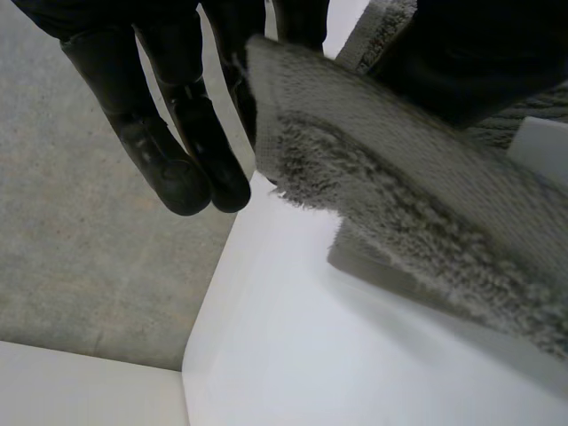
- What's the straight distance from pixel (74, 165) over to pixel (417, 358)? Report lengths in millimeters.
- Around 517 mm.
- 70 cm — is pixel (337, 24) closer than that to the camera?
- yep
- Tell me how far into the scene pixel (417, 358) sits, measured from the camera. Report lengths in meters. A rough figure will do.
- Its depth is about 0.19 m.
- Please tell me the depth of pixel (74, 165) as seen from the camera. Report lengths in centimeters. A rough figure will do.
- 51 cm from the camera.
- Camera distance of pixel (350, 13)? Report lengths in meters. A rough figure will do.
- 0.46 m.
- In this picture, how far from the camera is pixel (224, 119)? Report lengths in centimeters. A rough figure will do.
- I'd say 58 cm.
